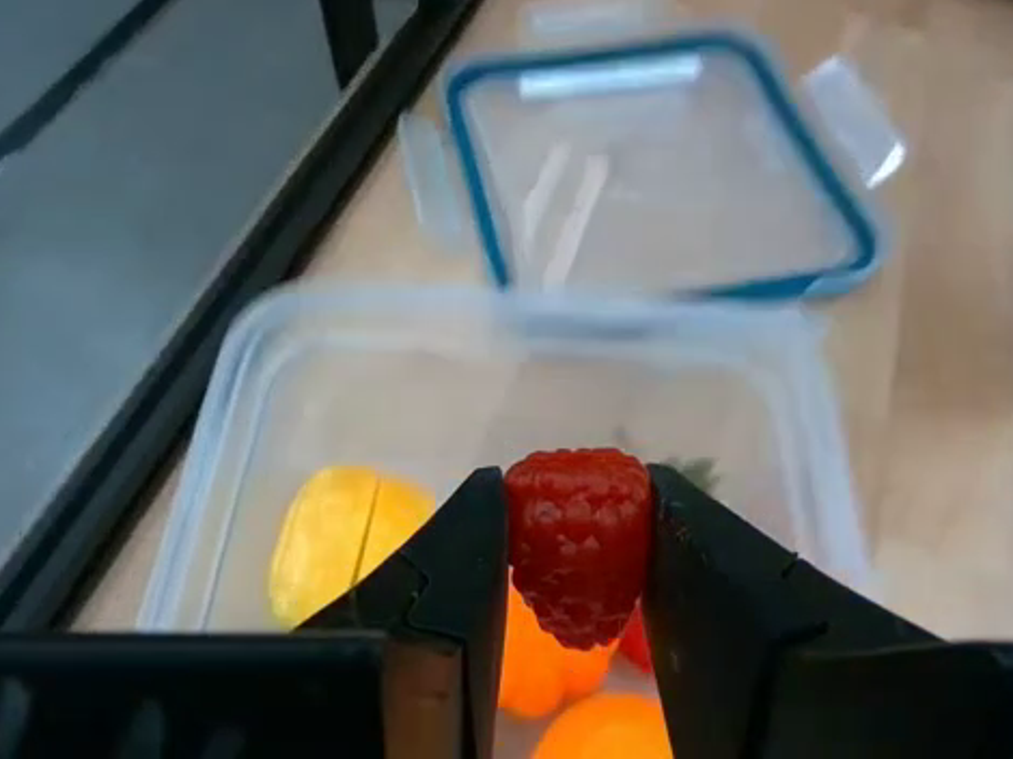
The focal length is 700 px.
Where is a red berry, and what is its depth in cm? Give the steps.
Location: (578, 492)
Endpoints: (576, 452), (588, 648)
Apparent size = sqrt((588 - 576)^2 + (648 - 452)^2) = 196 px
True size ≈ 2.7 cm
Depth = focal length * true size / apparent size = 700 * 2.7 / 196 = 9.6 cm
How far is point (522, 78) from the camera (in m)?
0.346
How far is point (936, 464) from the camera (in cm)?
25.6
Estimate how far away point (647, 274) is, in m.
0.291
